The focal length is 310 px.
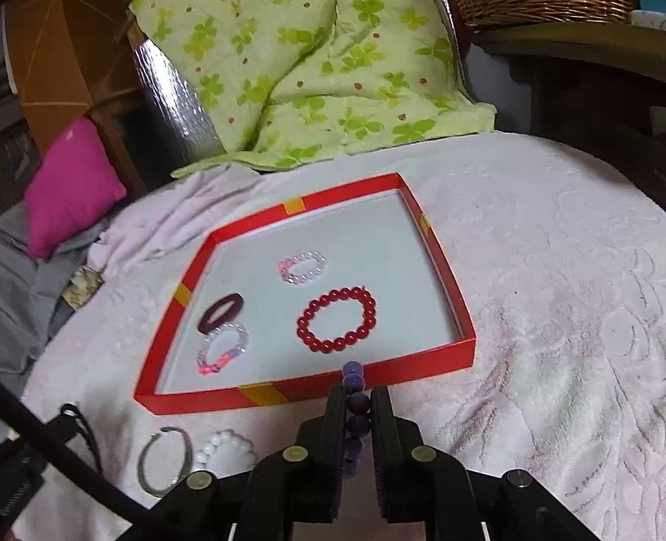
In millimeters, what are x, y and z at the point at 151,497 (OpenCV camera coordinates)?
(-147, 168, 163)

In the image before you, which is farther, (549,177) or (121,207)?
(121,207)

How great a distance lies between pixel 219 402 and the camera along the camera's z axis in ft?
0.650

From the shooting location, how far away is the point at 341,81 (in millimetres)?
705

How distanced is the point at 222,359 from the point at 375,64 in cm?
80.1

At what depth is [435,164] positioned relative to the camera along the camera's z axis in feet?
1.503

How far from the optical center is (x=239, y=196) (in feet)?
1.968

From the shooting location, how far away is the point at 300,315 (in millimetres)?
258

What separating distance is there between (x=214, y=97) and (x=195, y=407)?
911 millimetres

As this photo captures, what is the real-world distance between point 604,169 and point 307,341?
516mm

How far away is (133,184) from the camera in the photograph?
2.754ft

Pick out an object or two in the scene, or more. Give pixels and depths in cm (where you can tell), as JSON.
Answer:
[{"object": "red bead bracelet", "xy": [337, 320]}, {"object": "dark maroon bangle", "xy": [221, 313]}, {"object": "purple bead bracelet", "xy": [355, 411]}, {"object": "pink blanket", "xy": [577, 335], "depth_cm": 16.8}]

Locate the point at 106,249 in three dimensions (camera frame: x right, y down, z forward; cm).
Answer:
(-55.0, -7.1, 61.1)

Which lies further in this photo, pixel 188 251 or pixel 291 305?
pixel 188 251

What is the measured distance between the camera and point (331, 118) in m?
0.723

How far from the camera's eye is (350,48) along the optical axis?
714 mm

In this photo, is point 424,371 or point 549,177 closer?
point 424,371

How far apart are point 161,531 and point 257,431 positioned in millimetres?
170
